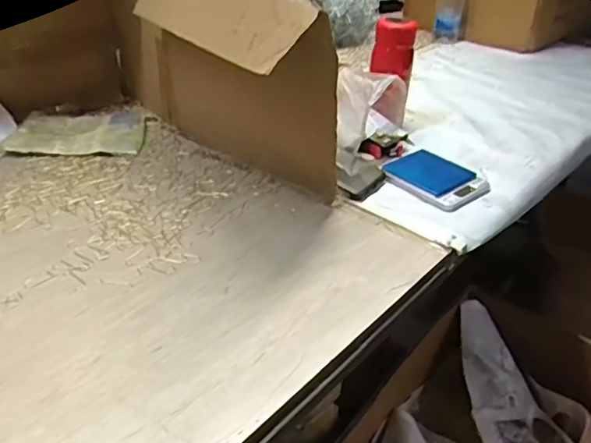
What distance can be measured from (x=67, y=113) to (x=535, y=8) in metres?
1.138

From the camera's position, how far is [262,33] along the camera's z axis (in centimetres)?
60.9

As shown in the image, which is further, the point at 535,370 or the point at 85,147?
the point at 535,370

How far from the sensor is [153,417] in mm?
451

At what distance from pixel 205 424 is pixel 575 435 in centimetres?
86.0

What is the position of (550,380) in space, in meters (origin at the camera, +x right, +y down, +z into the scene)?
(0.486, 0.302, 1.043)

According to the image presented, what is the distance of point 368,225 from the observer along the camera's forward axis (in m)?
0.701

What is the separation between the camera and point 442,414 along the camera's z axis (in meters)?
1.008

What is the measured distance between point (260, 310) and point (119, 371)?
148mm

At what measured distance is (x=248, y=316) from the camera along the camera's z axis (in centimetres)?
55.6

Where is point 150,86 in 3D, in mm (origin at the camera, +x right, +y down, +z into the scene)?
(-253, -237, 961)

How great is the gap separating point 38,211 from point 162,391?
0.357m

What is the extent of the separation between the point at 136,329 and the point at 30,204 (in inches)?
11.65

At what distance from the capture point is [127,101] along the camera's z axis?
102.8cm

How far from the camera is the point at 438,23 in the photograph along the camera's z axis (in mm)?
1511

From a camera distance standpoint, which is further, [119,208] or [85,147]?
[85,147]

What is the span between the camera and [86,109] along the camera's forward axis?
3.317 ft

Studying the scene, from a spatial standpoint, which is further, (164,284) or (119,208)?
(119,208)

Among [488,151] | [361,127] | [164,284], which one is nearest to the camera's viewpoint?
[164,284]

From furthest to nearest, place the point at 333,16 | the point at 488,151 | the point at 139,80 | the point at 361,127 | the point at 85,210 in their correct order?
the point at 333,16 → the point at 139,80 → the point at 488,151 → the point at 361,127 → the point at 85,210

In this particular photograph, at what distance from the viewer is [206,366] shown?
496 mm

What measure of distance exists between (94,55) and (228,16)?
17.05 inches

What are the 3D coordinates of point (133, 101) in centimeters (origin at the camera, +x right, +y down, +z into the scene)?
(-30.2, -22.3, 102.3)
